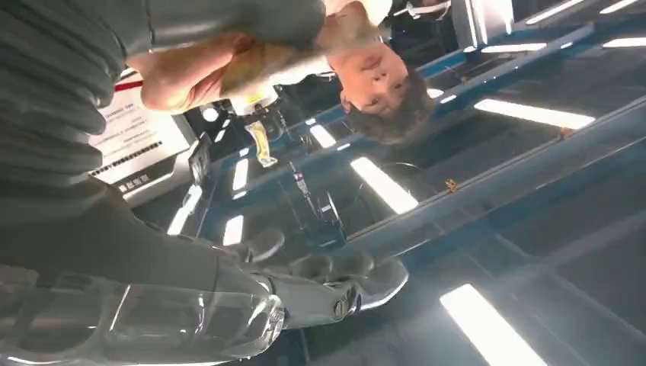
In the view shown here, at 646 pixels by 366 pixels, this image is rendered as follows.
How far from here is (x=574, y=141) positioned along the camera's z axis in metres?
2.526

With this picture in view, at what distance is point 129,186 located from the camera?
6.813m

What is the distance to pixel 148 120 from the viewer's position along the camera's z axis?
21.724 feet

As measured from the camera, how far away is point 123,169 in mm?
6742

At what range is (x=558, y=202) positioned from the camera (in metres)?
2.376

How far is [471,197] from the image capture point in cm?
257.6

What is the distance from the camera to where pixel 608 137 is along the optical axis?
2.546 m

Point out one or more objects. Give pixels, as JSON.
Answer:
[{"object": "card", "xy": [252, 70]}]
